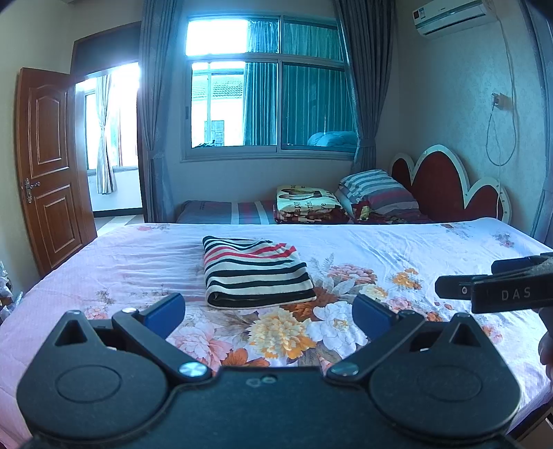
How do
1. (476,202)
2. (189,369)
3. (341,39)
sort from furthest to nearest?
(341,39)
(476,202)
(189,369)

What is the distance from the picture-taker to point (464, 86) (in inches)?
49.12

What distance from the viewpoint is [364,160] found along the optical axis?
7.462ft

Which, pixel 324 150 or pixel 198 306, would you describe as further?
pixel 324 150

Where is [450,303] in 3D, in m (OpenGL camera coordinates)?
(0.375, -0.142, -0.433)

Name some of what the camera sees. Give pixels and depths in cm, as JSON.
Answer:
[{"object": "bed", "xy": [432, 242], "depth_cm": 74.3}]

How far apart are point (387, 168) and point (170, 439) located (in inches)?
105.68

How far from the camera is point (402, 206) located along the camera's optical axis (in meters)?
1.706

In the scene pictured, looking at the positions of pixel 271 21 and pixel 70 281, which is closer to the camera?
pixel 70 281

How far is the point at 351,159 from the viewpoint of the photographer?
2314 millimetres

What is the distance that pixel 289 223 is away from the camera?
5.603 feet

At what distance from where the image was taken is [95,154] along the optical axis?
328.6 centimetres

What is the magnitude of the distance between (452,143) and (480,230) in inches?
43.30

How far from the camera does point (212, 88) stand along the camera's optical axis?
2.065m

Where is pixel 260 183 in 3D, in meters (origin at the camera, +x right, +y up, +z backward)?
(-0.100, 0.463, -2.248)

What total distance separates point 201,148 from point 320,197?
1136 mm

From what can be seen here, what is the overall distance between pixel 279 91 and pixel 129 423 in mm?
2447

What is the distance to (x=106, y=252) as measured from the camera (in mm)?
587
